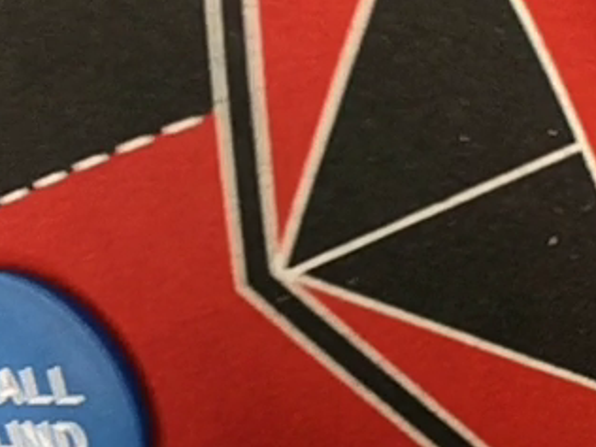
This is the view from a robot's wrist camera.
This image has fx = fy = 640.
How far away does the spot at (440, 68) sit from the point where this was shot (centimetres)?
7
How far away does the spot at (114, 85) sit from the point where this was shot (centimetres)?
8
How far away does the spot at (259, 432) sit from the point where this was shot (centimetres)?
9
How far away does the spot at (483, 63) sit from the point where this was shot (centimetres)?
7
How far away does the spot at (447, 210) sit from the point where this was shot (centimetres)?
8
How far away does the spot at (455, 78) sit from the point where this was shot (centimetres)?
7
